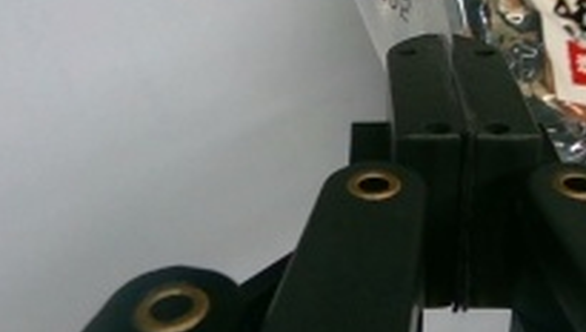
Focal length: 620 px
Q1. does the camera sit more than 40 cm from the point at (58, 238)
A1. No.

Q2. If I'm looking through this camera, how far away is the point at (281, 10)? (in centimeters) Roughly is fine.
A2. 20 cm.

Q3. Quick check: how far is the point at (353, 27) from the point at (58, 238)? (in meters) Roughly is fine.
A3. 0.11 m.

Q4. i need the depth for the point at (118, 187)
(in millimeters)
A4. 173 mm.

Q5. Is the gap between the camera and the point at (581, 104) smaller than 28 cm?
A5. Yes.

